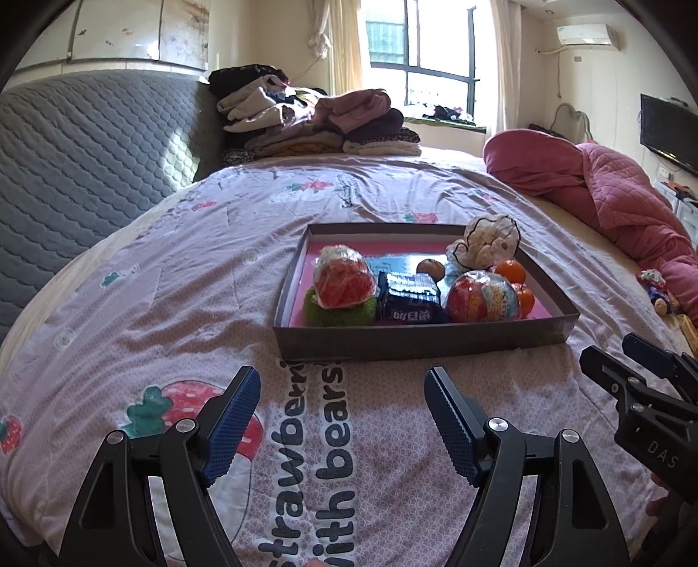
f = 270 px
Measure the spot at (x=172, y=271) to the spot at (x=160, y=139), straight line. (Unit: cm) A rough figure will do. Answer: 77 centimetres.
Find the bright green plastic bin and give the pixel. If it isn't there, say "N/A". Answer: N/A
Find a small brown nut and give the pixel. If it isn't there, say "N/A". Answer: (x=430, y=269)
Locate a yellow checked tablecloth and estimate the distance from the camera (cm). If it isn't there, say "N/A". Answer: N/A
